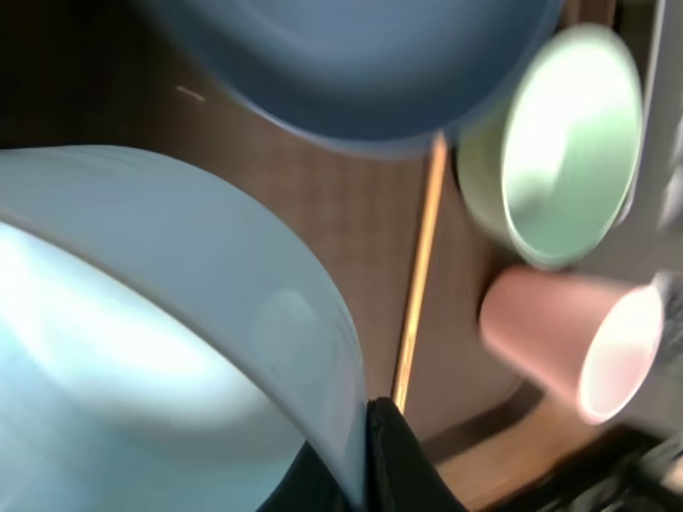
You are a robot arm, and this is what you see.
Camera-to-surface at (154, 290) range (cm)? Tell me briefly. About 6.1 cm.
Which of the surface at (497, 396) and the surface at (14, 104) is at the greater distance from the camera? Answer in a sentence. The surface at (497, 396) is further away.
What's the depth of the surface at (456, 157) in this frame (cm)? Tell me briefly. 26.2 cm or so.
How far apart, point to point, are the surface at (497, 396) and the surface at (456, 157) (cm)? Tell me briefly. Close to 18.8 cm.
